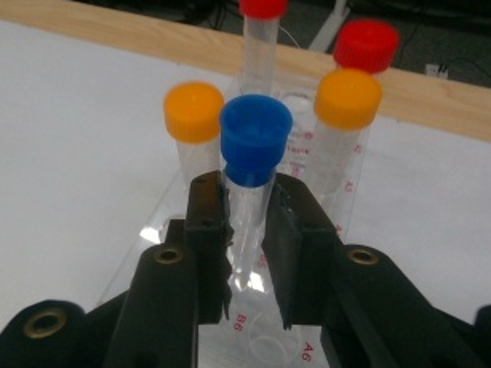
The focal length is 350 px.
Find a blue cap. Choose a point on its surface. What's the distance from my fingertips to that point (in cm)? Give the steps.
Where the fingertips would meet: at (238, 203), depth ≈ 11.2 cm
Blue cap: at (256, 122), depth ≈ 7.3 cm
Ahead = object depth − fingertip depth = 7.3 − 11.2 = -3.9 cm
Right of the fingertips ≈ 0.1 cm
Down from the fingertips ≈ -1.9 cm
Straight-line distance = √(ahead² + right² + down²) = √((-3.9)² + 0.1² + (-1.9)²) = 4.3 cm
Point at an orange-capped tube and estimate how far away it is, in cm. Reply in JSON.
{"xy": [192, 100], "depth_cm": 11.7}
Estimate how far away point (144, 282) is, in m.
0.063
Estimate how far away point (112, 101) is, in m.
0.309
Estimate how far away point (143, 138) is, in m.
0.279
